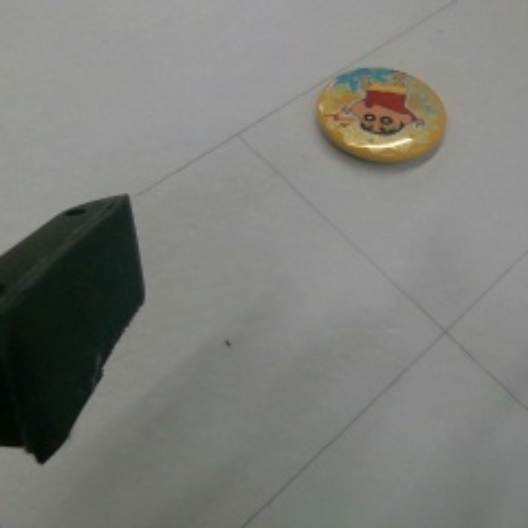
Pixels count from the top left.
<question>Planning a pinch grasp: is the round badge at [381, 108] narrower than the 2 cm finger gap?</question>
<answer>no</answer>
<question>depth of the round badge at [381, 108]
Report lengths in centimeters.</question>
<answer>Maybe 16.0 cm.</answer>
